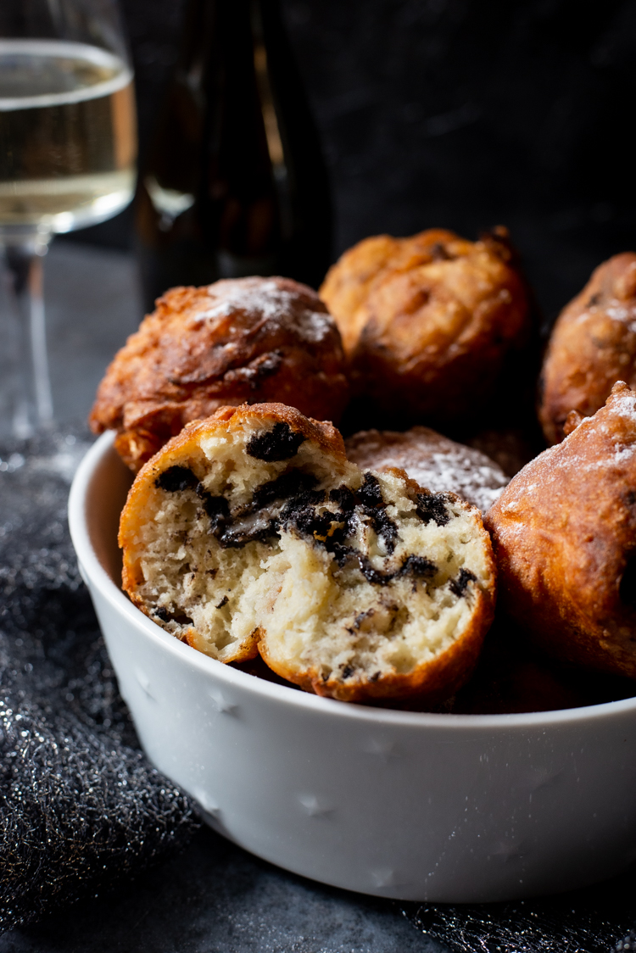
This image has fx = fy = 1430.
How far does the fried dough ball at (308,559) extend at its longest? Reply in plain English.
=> The physical length of the fried dough ball at (308,559) comes to roughly 8.0 cm.
